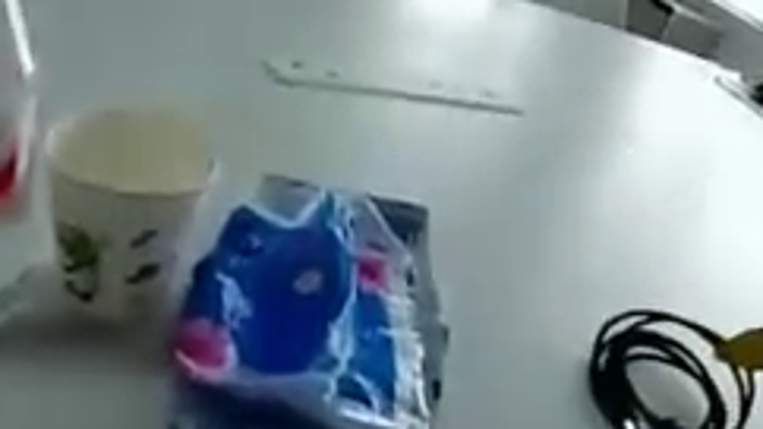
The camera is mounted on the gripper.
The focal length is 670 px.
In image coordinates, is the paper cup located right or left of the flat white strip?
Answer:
Left
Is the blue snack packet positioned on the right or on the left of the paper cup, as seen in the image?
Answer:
Right
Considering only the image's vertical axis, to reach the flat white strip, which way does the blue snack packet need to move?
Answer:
Up
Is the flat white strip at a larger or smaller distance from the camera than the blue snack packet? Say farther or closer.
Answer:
Farther
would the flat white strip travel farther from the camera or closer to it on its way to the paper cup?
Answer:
Closer
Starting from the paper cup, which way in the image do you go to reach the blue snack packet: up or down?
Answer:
Down
